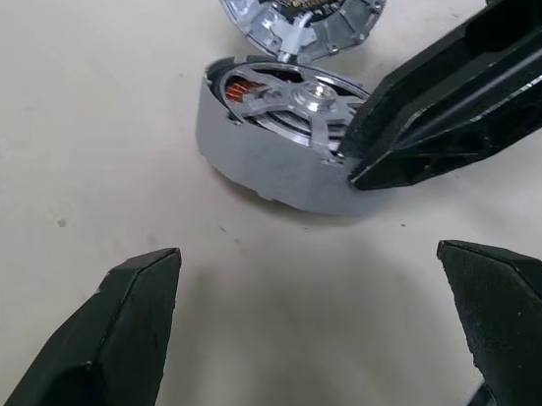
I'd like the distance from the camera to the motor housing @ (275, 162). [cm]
13
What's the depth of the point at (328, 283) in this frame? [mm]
143
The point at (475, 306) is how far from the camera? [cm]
9
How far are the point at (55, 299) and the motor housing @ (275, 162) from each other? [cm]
9
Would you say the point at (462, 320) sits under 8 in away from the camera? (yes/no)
Yes.
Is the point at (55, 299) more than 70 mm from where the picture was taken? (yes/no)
Yes.
